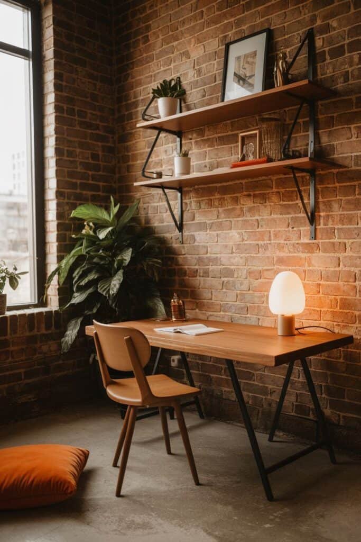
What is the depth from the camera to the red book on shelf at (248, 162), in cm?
307.0
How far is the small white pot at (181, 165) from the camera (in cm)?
358.2
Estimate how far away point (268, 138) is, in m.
3.13
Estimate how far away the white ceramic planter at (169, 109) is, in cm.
365.2
